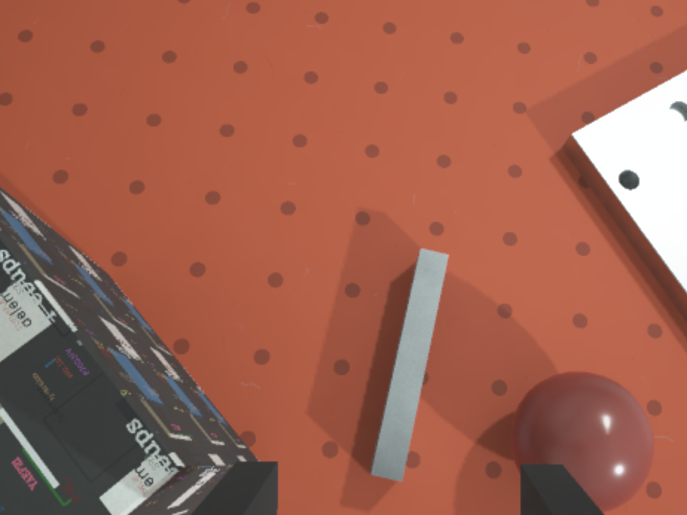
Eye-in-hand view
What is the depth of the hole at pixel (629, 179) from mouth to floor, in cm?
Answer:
~1.2 cm
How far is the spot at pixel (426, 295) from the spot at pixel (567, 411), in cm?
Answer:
~7.8 cm
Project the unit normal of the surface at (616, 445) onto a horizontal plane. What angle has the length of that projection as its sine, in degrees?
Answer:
~9 deg
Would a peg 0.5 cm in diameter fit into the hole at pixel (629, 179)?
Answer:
yes
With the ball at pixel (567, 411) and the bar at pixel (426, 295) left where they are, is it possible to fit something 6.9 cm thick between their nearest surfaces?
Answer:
no
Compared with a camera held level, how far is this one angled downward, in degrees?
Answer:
~73 deg
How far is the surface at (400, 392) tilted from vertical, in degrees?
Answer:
~90 deg
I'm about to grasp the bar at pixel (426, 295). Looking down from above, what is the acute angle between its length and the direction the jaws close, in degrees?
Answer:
~78 deg
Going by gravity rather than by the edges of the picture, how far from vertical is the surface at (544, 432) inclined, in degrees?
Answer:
~42 deg
